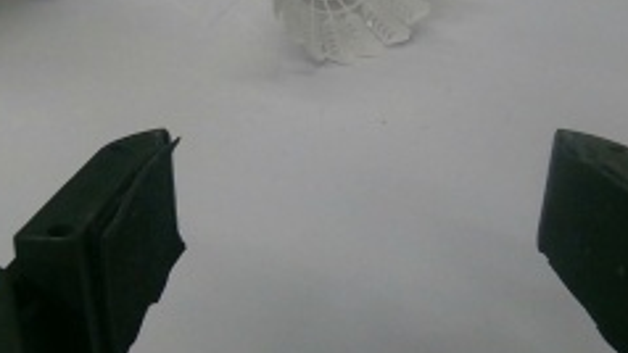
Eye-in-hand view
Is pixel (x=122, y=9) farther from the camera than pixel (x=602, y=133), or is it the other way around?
Pixel (x=122, y=9).
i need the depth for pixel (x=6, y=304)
Approx. 6.3 cm.
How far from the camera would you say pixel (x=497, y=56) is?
Approx. 20.8 cm.
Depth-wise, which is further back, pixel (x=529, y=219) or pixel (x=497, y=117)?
Pixel (x=497, y=117).
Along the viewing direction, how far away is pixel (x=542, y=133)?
Approx. 17.8 cm.
